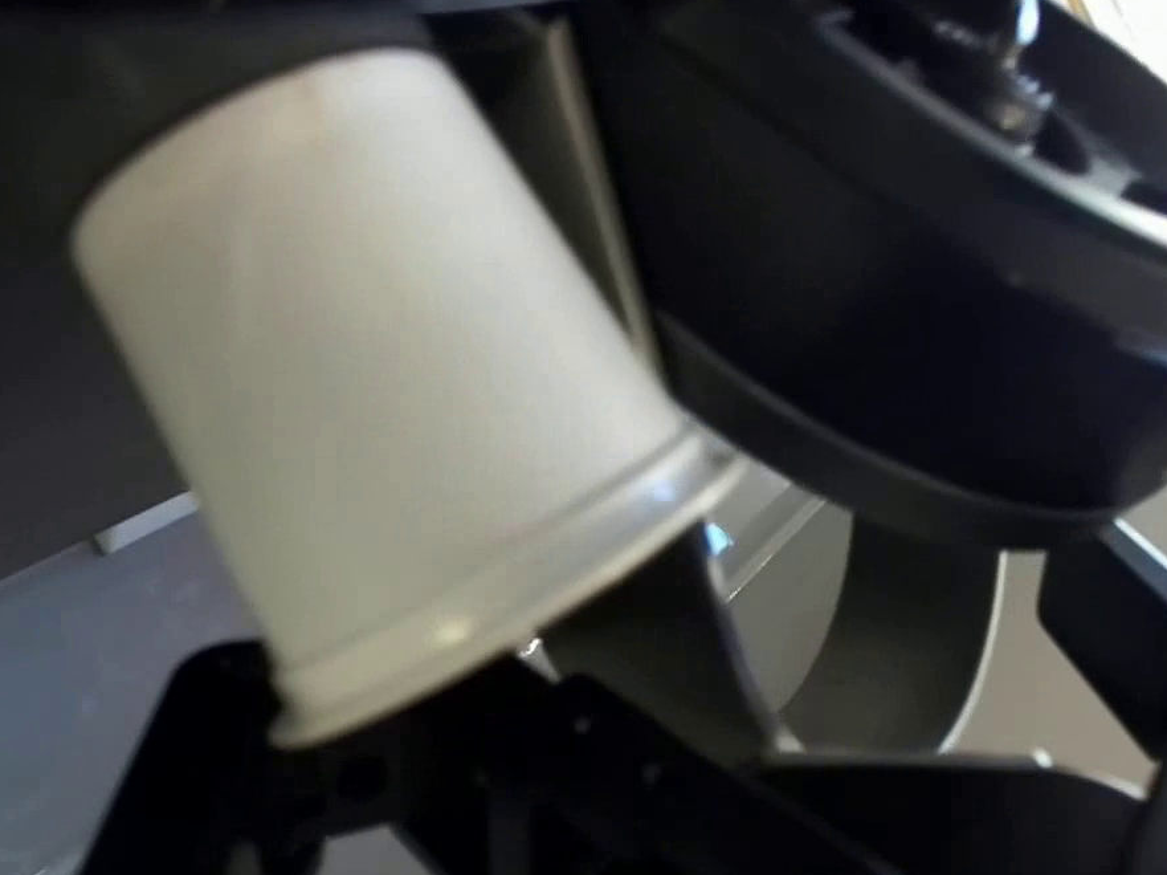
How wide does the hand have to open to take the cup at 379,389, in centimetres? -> ~3.8 centimetres
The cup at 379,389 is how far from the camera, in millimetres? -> ~72 millimetres
